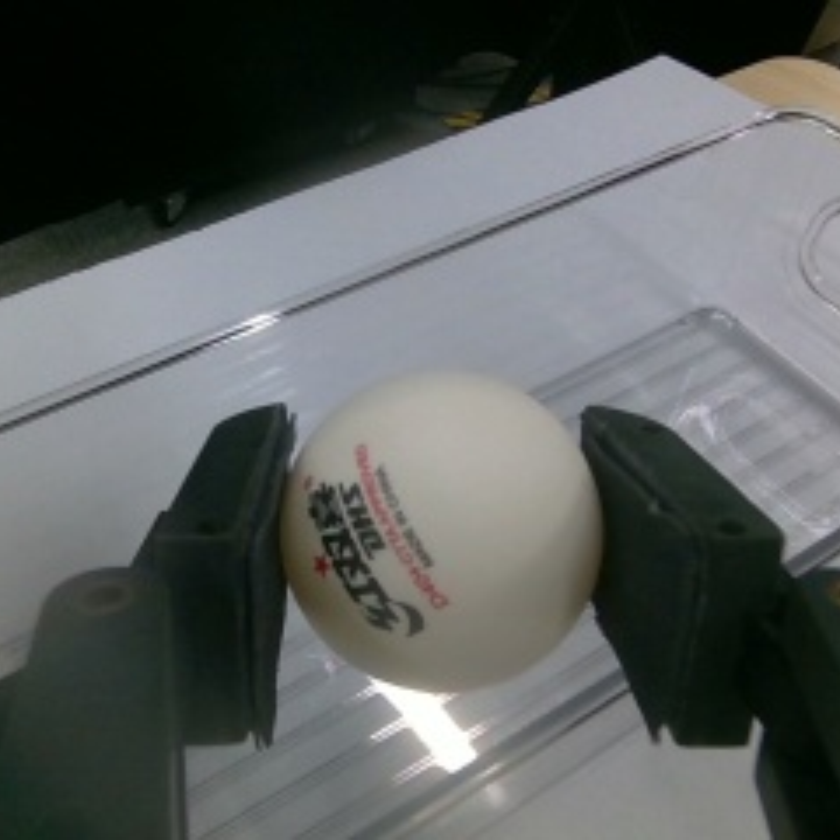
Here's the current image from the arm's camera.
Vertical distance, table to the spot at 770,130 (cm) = 7.3
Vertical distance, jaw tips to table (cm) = 9.2
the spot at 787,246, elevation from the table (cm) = 3.7
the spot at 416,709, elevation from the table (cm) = 0.0
